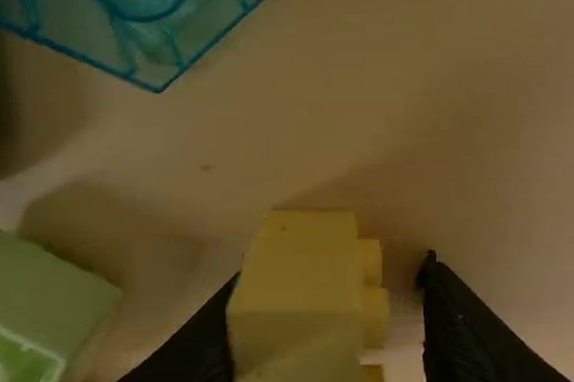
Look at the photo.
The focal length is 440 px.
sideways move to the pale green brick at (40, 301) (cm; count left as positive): +5.9
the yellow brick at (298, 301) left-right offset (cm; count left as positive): +0.7
